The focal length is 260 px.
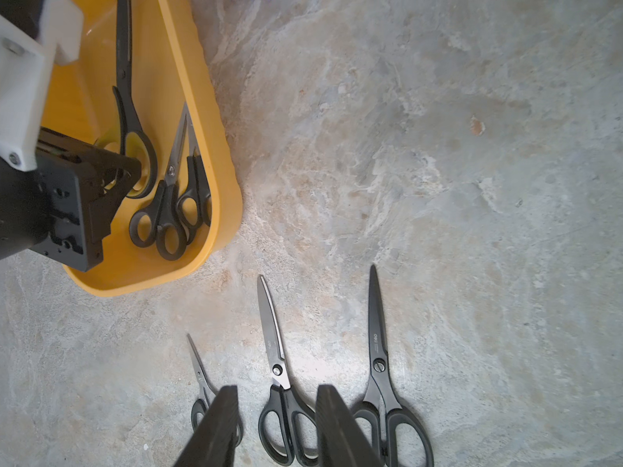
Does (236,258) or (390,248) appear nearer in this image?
(390,248)

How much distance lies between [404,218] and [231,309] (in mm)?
172

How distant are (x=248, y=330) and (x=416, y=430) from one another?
0.160m

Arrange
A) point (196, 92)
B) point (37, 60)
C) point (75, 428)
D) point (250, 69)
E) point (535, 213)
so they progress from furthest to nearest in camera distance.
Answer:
point (75, 428) > point (250, 69) > point (535, 213) > point (196, 92) > point (37, 60)

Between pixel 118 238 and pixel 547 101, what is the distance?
1.175 feet

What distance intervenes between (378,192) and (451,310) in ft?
0.326

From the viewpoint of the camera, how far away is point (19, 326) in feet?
1.042

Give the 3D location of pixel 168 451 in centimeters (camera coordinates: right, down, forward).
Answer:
(-17.1, 24.4, 28.3)

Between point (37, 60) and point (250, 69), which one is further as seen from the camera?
point (250, 69)

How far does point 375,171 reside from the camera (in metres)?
0.210

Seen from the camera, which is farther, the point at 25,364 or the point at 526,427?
the point at 25,364

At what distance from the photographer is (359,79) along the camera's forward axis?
0.205 m

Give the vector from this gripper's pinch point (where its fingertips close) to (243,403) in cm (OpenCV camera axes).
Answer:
(-5.8, 10.8, 16.4)

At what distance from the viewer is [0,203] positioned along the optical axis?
4.67 inches

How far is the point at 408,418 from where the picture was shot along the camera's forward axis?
0.218 m

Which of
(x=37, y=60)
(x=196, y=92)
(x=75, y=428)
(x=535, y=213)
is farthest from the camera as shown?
(x=75, y=428)

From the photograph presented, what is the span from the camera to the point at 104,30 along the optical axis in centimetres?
23.4

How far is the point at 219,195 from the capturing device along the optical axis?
0.544ft

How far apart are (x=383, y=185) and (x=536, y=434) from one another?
202 mm

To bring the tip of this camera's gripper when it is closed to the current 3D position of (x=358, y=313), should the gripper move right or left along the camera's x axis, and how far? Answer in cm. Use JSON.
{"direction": "right", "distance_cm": 5.0}

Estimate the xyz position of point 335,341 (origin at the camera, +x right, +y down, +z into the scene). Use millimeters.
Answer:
(20, 88, 231)

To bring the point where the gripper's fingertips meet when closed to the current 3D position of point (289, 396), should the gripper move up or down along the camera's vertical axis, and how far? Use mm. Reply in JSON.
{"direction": "down", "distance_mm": 86}

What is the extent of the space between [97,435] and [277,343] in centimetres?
31.0

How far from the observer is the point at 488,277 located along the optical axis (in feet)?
0.670

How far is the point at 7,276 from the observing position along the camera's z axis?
1.023 ft

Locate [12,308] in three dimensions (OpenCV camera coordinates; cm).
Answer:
(-42.8, 10.0, 31.7)

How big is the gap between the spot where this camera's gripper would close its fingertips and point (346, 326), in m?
0.143
